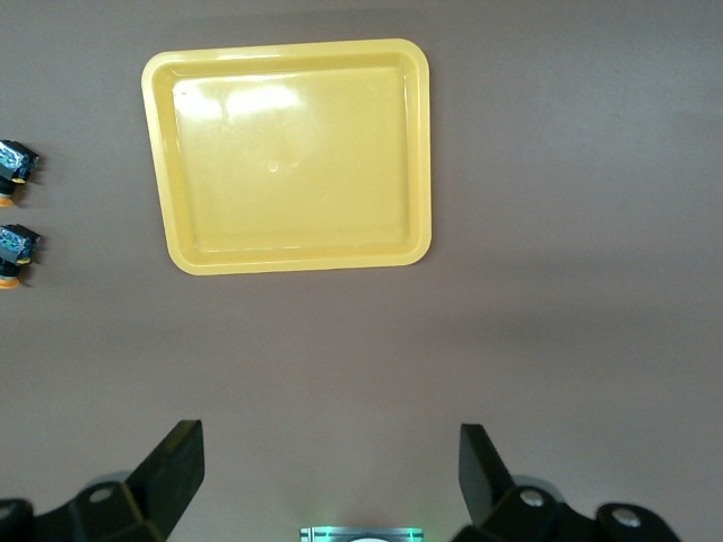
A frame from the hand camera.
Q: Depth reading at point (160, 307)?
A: 23.8 inches
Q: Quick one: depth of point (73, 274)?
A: 23.4 inches
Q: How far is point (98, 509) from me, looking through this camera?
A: 3.9 inches
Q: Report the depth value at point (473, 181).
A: 22.0 inches
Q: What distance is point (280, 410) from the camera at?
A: 25.2 inches
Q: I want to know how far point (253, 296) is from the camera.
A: 23.6 inches
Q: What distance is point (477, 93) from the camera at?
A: 20.9 inches
